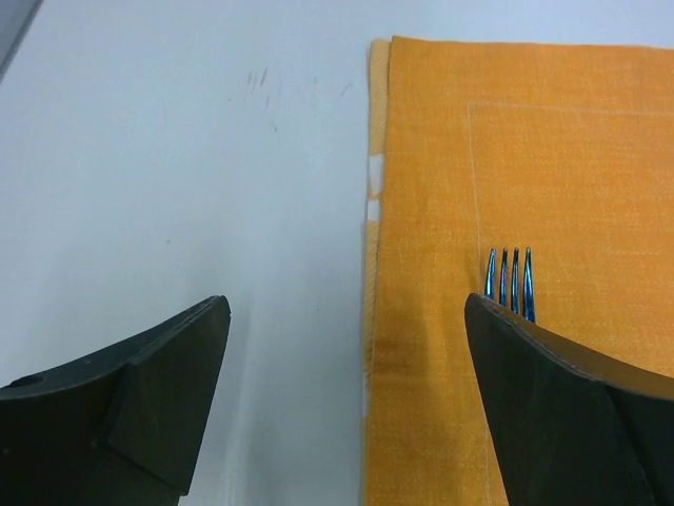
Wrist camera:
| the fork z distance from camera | 7.4 inches |
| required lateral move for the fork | Right |
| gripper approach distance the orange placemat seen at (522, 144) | 4.2 inches |
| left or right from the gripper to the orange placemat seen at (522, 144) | Right |
